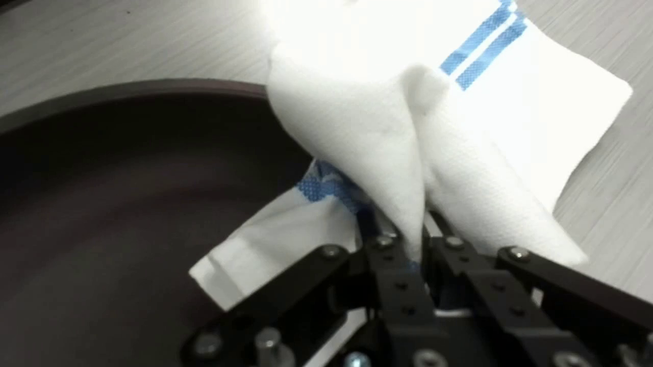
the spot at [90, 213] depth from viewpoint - 7.1 inches
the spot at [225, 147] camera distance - 7.1 inches
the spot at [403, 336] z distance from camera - 3.1 inches
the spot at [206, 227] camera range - 7.4 inches
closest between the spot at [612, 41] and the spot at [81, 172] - the spot at [81, 172]
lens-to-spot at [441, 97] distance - 6.0 inches
